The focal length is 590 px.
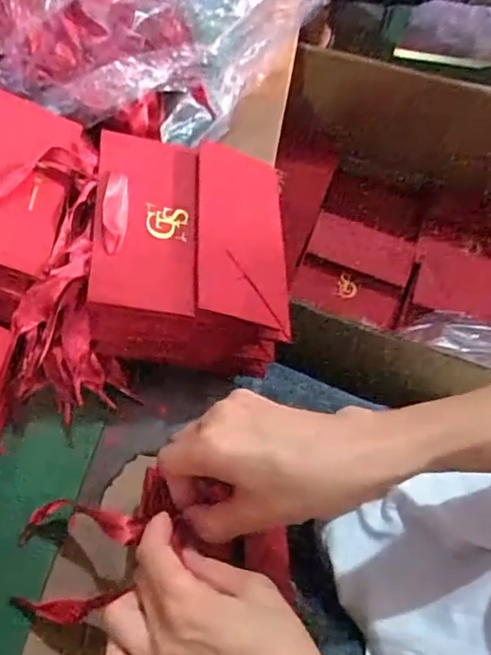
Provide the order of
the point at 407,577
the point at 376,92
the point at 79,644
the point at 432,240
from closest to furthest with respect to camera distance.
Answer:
the point at 79,644
the point at 407,577
the point at 376,92
the point at 432,240

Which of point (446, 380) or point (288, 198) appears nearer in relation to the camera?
point (446, 380)

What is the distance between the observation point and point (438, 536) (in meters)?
0.49

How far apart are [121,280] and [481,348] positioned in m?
0.51

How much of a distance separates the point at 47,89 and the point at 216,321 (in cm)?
21.7

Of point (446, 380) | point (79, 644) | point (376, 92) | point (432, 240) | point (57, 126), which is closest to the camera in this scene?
point (79, 644)

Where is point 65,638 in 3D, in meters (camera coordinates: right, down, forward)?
(-0.116, 0.200, 0.360)

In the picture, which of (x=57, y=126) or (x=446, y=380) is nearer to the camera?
(x=57, y=126)

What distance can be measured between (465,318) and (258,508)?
0.55 metres

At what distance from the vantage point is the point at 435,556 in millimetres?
481

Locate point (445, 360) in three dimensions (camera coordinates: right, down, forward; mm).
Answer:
(178, 32, 598)

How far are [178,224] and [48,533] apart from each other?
0.764 feet

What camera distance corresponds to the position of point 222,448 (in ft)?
1.09

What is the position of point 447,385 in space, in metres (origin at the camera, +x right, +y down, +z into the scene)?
(0.181, 0.056, 0.600)

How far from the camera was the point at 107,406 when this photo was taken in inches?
17.05

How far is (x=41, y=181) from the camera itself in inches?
15.67

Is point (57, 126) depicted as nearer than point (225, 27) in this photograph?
Yes

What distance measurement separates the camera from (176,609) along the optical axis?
0.29m

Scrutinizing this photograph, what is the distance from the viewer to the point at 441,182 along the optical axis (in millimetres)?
849

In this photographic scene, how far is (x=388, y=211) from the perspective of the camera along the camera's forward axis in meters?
0.86

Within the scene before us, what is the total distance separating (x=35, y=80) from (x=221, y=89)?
0.18 m

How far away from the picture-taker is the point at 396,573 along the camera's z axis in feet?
1.59

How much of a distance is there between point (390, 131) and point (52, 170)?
0.53 metres
